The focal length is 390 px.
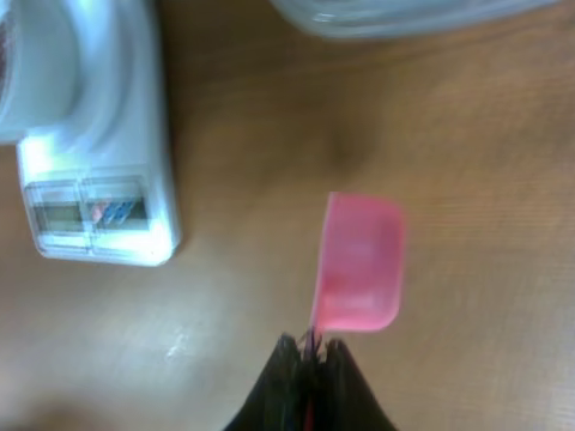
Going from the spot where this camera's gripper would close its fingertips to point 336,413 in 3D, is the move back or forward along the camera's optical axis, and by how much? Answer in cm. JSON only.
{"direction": "back", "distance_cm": 3.5}

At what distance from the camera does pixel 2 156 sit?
401mm

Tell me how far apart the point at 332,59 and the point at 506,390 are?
194 millimetres

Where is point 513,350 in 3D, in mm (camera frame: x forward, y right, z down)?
(179, 109, 65)

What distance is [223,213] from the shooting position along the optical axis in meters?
0.264

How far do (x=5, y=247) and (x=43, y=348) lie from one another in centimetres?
11.1

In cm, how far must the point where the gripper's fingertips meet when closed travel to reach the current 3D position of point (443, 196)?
12.7

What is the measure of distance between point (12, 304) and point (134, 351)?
0.608ft

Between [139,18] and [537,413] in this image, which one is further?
[139,18]

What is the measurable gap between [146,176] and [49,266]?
185mm

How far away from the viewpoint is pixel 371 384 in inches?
8.66

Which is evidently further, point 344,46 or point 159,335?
point 159,335

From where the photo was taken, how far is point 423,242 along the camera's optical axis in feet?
0.646

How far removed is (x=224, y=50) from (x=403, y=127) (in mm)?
128

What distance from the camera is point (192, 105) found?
269 mm

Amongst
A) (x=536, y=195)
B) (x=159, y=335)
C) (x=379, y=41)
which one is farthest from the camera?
(x=159, y=335)

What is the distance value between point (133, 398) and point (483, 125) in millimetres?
336

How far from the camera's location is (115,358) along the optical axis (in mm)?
342

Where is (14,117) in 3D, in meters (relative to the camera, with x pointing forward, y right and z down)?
(0.239, -0.158, -0.057)

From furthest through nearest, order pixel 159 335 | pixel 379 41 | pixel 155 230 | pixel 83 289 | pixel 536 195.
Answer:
pixel 83 289 → pixel 159 335 → pixel 155 230 → pixel 379 41 → pixel 536 195

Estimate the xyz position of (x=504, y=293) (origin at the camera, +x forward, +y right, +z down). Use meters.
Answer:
(0.179, 0.105, 0.038)

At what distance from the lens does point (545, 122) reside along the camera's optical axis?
163 millimetres

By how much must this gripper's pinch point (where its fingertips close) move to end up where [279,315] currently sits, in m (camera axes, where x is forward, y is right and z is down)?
(0.154, -0.012, 0.029)

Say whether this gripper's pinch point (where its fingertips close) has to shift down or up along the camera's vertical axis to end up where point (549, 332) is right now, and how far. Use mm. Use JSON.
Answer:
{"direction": "down", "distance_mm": 20}

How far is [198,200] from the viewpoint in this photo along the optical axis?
27.4 centimetres

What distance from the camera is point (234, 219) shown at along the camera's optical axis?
0.852 ft

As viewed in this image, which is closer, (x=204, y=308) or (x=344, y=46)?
(x=344, y=46)
